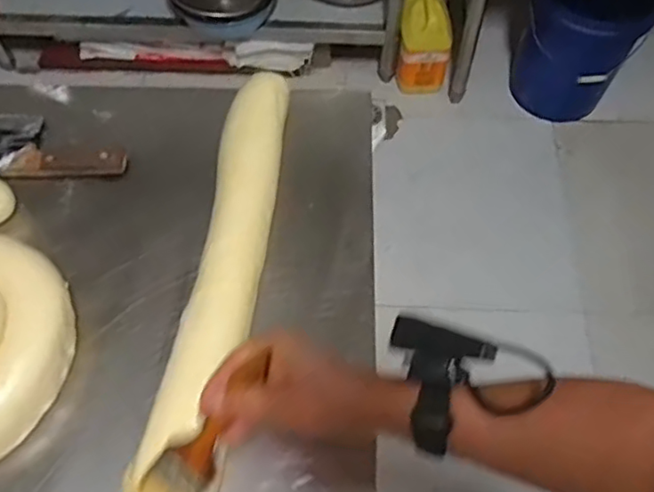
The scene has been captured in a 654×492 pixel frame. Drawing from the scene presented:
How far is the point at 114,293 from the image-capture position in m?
0.635

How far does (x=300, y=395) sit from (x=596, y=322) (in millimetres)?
1351

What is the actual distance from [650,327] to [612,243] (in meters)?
0.231

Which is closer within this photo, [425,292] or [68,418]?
[68,418]

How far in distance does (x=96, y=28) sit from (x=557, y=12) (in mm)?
1286

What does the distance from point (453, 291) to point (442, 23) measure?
0.749m

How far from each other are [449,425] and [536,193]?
140.2 centimetres

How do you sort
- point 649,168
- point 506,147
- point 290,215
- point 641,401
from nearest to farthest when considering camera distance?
1. point 641,401
2. point 290,215
3. point 649,168
4. point 506,147

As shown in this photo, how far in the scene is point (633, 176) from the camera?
5.233ft

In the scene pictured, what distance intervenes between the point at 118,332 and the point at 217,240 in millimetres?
134

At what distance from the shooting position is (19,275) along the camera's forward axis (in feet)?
1.954

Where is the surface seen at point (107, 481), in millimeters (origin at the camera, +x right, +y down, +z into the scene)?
(-199, 214, 559)

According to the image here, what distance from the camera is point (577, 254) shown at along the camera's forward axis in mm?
1619

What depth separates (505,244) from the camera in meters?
1.722

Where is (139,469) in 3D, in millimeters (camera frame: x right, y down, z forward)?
(-155, 184, 508)

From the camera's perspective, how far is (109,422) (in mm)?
580

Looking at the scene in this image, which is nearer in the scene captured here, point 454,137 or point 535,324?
point 535,324

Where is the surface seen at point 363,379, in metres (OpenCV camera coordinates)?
(0.026, 0.095, 0.439)

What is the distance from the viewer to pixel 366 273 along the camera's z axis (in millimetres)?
659

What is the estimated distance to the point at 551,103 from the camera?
1.713 meters

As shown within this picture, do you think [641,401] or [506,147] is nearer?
[641,401]

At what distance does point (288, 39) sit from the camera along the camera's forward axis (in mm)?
1750

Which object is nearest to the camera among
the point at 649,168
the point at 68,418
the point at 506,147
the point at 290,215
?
the point at 68,418
